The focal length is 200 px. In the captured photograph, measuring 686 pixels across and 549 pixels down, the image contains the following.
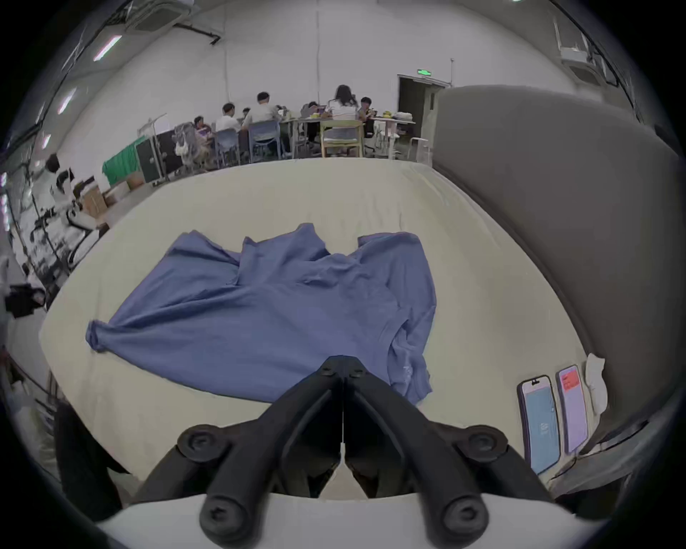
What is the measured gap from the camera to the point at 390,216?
54.0cm

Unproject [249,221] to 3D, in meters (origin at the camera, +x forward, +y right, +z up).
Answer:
(0.525, -0.263, 0.151)

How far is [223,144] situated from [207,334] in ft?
12.06

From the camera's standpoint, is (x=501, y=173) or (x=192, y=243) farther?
(x=501, y=173)

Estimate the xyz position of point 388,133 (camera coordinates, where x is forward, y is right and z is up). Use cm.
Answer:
(318.0, 85.7, 267.4)

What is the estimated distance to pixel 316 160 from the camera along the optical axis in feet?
3.47

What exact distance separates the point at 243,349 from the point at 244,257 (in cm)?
20.7

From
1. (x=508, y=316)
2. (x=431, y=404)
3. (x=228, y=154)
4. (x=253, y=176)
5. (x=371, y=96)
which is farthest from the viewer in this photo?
(x=371, y=96)

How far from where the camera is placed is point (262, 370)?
0.23 metres

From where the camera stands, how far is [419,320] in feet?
0.96

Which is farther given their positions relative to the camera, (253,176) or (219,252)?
(253,176)

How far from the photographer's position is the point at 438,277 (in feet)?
1.21

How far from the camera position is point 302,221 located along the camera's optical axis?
0.52 metres

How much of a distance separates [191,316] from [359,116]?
297.1 centimetres

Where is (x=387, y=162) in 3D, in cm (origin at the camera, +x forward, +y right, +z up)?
(104.6, 26.1, 65.3)

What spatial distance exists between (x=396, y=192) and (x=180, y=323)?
72.5cm

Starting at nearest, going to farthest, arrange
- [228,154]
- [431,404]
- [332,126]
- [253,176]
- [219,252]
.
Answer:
[431,404]
[219,252]
[253,176]
[332,126]
[228,154]

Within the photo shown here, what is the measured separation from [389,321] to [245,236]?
1.306ft

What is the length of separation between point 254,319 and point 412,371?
0.24 m

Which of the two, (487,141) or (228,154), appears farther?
(228,154)

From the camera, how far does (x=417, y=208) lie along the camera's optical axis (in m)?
0.59

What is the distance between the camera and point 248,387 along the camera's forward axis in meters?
0.22

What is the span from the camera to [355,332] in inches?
10.99
